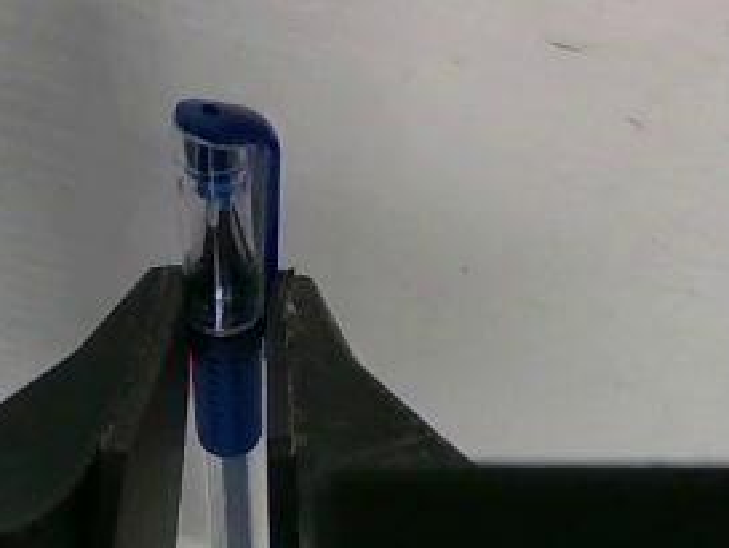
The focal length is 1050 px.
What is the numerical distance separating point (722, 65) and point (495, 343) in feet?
0.254

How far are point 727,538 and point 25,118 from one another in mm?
172

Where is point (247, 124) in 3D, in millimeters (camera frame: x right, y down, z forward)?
(-15, -19, 131)

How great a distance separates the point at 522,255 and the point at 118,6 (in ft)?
0.333

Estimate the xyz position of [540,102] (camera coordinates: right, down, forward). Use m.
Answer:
(0.034, -0.034, 0.207)

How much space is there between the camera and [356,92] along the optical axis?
197 mm

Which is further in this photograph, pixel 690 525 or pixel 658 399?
pixel 658 399

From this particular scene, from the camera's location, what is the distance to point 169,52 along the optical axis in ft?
0.605

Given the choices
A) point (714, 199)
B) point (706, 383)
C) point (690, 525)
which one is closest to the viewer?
point (690, 525)

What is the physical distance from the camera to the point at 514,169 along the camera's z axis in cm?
21.5

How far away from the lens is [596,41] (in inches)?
7.91

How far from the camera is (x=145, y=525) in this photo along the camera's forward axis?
100 millimetres

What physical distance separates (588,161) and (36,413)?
0.150 metres

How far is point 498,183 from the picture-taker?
0.710ft

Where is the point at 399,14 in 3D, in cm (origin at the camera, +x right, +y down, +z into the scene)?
(0.6, -4.7, 18.9)

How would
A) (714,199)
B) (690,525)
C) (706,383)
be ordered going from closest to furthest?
(690,525), (714,199), (706,383)

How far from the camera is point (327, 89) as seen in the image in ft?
0.641

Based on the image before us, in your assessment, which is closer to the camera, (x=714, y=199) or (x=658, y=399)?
(x=714, y=199)

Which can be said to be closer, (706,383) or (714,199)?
(714,199)

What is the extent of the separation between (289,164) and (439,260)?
1.64 inches

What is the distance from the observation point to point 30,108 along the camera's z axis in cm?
18.5

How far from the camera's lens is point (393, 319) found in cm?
23.3

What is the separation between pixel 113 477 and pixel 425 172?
13.9cm
